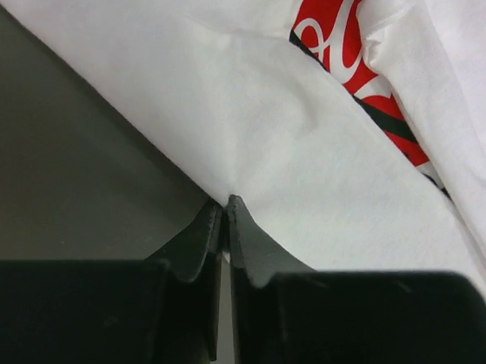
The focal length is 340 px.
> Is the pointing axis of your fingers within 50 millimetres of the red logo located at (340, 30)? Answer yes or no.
no
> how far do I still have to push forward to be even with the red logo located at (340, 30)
Ignoring sideways offset, the red logo located at (340, 30) is ahead of the fingertips along the gripper's pointing direction by 61 millimetres.
